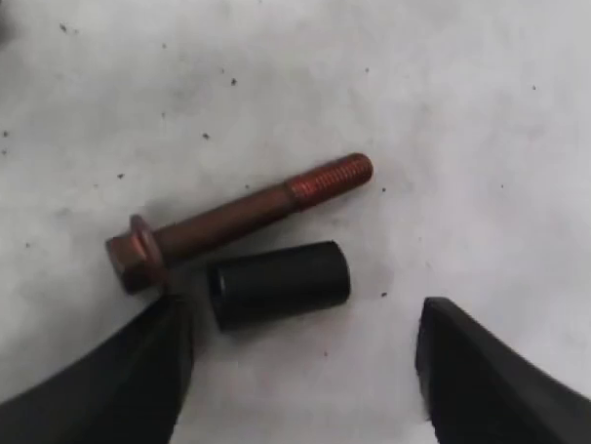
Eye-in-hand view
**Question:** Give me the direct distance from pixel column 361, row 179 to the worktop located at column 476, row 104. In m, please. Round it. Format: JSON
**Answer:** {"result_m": 0.06}

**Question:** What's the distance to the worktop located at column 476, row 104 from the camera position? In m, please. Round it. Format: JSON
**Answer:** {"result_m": 0.16}

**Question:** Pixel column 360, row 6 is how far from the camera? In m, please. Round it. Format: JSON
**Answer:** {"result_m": 0.15}

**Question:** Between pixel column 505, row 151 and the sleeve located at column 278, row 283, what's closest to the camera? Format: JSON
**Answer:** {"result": "sleeve located at column 278, row 283"}

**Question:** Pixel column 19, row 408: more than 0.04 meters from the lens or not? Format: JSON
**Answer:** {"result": true}

